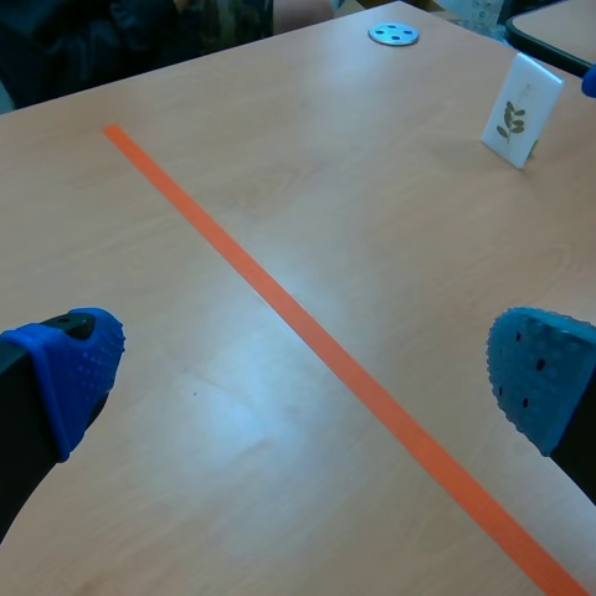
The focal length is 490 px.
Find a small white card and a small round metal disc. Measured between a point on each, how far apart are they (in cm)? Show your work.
Small white card: at (518, 111), depth ≈ 48.9 cm
Small round metal disc: at (392, 35), depth ≈ 66.3 cm
Difference in the image plane ≈ 19.2 cm
Depth difference = 66.3 − 48.9 = 17.4 cm
Straight-line distance = √(difference in the image plane² + depth difference²) = √(19.2² + 17.4²) = 25.9 cm
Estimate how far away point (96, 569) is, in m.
0.27
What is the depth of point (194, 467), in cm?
30.1
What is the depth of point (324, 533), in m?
0.28
